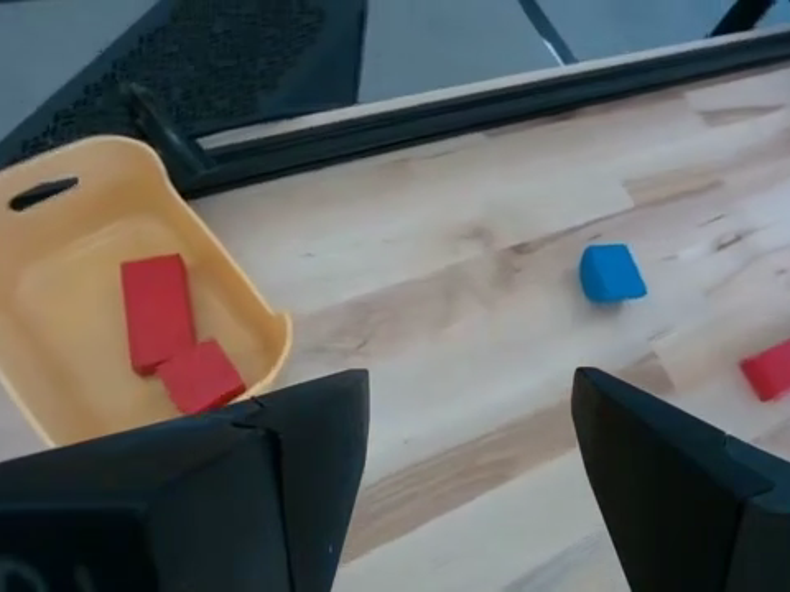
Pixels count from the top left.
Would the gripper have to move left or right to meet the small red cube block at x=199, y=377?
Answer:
That's left.
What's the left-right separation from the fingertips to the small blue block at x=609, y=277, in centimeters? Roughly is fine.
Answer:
11 cm right, roughly.
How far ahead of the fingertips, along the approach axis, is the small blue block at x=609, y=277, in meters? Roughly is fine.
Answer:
Roughly 0.23 m ahead of the tips.
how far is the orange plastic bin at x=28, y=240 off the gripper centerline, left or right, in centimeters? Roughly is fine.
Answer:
Roughly 21 cm left.
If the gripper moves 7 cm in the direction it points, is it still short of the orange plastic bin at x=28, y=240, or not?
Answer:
yep
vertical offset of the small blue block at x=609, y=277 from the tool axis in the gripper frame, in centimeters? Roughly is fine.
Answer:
Go 5 cm down.
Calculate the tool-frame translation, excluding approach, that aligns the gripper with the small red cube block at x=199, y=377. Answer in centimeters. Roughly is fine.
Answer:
Shift 12 cm left and 7 cm down.
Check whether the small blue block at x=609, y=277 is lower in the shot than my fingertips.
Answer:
Nope.
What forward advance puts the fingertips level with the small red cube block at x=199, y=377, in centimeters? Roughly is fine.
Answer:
Close to 13 cm.
